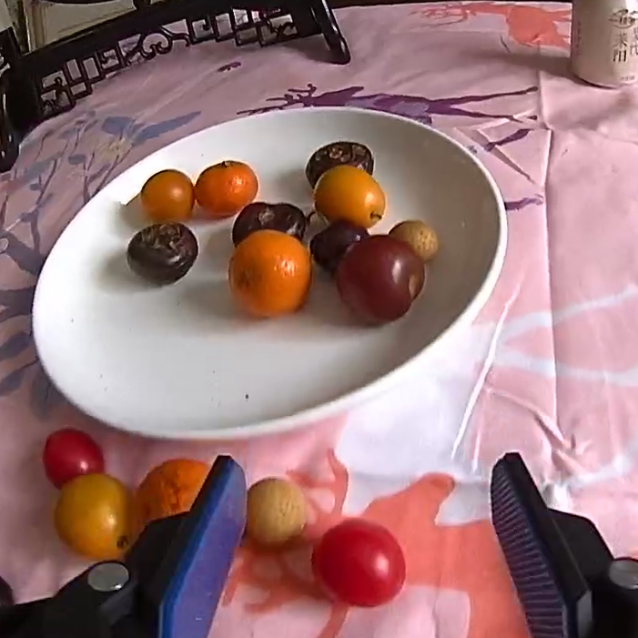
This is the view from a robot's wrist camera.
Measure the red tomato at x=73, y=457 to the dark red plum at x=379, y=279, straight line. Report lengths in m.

~0.16 m

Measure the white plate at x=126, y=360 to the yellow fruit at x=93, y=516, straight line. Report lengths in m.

~0.10 m

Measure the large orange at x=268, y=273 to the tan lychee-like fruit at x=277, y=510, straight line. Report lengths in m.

~0.11 m

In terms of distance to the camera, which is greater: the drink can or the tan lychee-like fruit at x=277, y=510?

the drink can

